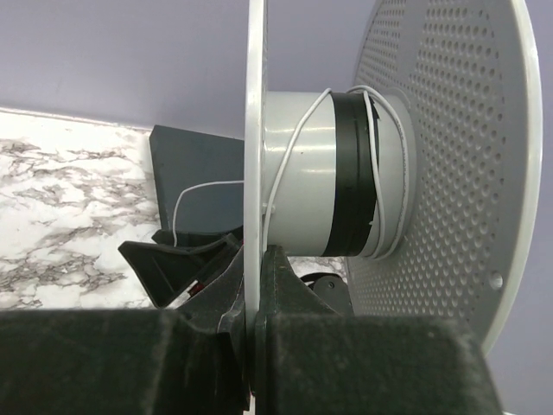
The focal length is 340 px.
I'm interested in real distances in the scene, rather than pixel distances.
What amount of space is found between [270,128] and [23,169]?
605mm

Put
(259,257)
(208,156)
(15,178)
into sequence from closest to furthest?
(259,257) → (15,178) → (208,156)

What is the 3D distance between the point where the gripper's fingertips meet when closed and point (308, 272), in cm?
67.6

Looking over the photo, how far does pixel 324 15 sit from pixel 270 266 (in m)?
0.655

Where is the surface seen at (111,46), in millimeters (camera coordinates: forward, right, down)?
(561, -281, -277)

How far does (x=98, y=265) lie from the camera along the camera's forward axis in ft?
1.825

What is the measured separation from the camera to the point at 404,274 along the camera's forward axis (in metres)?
0.140

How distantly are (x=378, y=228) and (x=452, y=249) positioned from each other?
36 mm

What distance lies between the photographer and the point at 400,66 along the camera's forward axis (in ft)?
0.500

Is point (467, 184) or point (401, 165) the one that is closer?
point (467, 184)

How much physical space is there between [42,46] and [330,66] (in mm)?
542

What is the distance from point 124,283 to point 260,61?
0.572m

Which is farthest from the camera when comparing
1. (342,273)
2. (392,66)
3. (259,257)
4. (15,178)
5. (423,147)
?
(342,273)

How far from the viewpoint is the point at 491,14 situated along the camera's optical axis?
0.095 meters

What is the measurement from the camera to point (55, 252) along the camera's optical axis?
0.530 meters

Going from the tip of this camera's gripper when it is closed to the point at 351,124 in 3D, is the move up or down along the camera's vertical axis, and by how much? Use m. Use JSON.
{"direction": "up", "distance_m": 0.054}

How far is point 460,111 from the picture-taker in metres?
0.108

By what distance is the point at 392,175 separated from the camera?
0.134 meters

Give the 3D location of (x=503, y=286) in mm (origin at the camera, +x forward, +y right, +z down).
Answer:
(88, 59, 20)

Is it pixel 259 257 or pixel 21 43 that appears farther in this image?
pixel 21 43

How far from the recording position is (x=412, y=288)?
0.439ft

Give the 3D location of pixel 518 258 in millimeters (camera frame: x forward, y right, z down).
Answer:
(85, 61, 12)

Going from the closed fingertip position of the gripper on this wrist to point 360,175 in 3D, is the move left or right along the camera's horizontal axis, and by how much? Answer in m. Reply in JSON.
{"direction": "right", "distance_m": 0.039}

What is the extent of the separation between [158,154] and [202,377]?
2.269ft

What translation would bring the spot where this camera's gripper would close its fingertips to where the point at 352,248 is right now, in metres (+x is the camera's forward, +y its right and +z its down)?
(0.003, 0.039, -0.002)

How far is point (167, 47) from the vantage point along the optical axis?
1.960 feet

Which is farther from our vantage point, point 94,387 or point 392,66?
point 392,66
